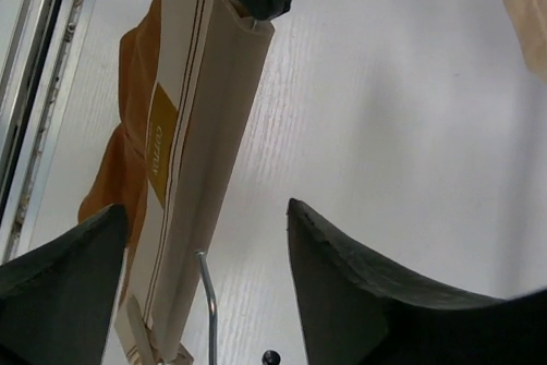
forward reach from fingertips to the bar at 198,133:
21mm
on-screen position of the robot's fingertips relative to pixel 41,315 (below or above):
above
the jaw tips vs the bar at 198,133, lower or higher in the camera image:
lower
